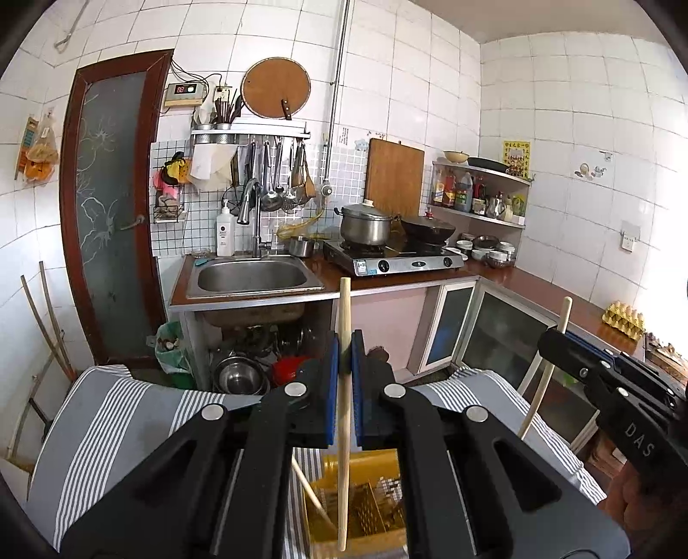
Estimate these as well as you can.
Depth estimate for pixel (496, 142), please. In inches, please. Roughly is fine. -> approx. 67 inches
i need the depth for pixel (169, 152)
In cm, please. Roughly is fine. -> approx. 100 centimetres
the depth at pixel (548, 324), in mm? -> approx. 997 millimetres
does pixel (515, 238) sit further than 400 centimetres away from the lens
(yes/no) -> no
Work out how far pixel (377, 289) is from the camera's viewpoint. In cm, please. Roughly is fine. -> approx. 107 centimetres
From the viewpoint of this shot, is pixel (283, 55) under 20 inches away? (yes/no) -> no
